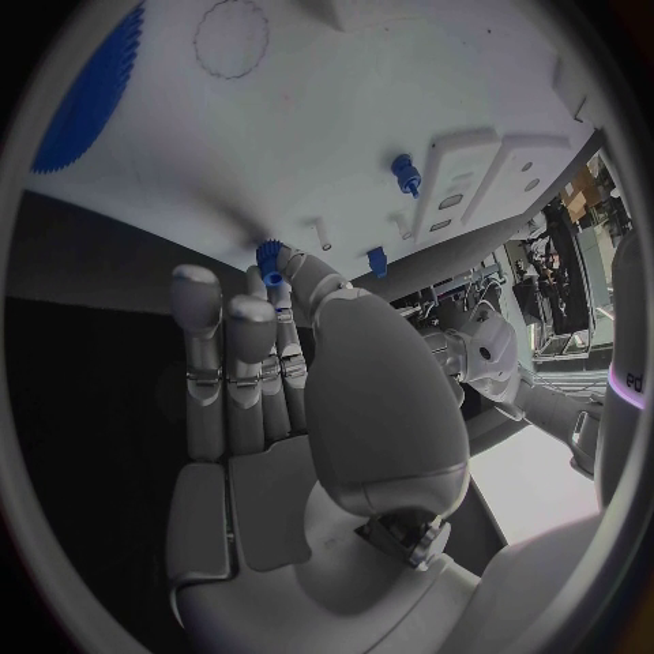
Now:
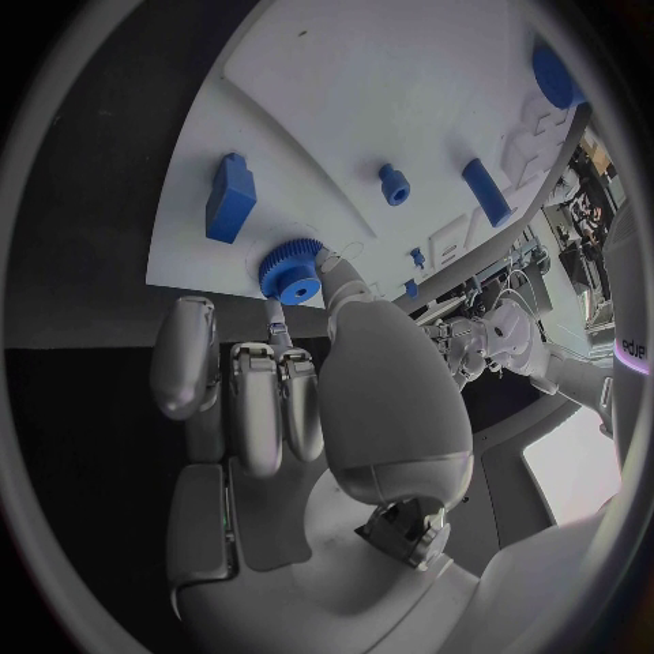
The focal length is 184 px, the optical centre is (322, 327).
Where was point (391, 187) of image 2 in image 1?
moved
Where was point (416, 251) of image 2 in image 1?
[405, 160]
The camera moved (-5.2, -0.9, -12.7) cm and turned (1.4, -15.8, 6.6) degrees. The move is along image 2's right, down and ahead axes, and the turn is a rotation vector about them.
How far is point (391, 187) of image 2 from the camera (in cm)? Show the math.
Same point in image 1: it moved, so can't triangulate
Estimated depth ≈ 7.3 cm
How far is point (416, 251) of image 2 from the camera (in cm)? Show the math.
Same point in image 1: (405, 160)
Lens distortion: too large to triangulate
Estimated depth ≈ 19.8 cm
